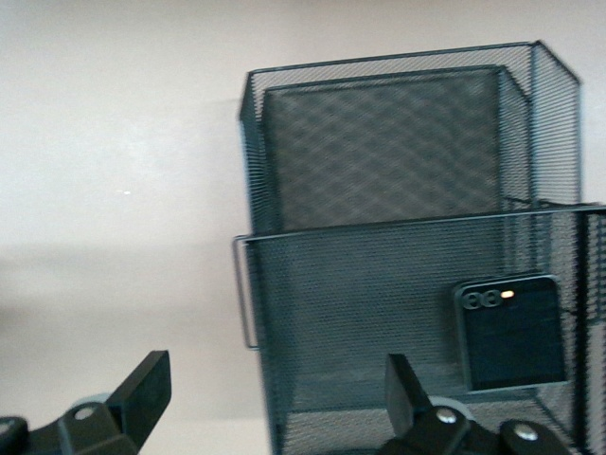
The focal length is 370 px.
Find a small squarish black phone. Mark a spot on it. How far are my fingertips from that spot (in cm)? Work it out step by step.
Where the fingertips would meet: pixel (281, 362), depth ≈ 16.4 cm
Small squarish black phone: pixel (510, 332), depth ≈ 26.1 cm
Forward = object depth − fingertip depth = 26.1 − 16.4 = 9.7 cm
Right of the fingertips ≈ 15.9 cm
Down from the fingertips ≈ 1.5 cm
Straight-line distance = √(forward² + right² + down²) = √(9.7² + 15.9² + 1.5²) = 18.7 cm
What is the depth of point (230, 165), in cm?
39.7
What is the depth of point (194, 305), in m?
0.42
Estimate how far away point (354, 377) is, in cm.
41.5
